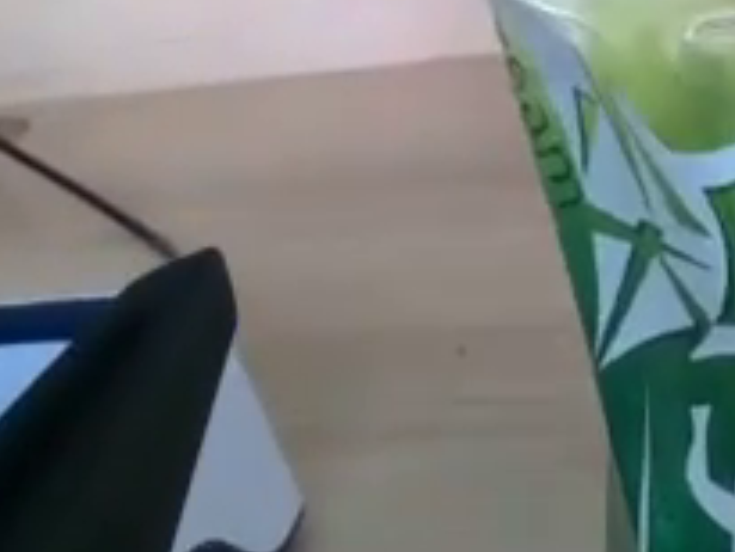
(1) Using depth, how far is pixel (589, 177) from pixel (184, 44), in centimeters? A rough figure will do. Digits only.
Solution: 43
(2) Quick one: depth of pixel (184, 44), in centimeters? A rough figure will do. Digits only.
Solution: 54
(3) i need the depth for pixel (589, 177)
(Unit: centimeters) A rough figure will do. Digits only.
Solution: 14
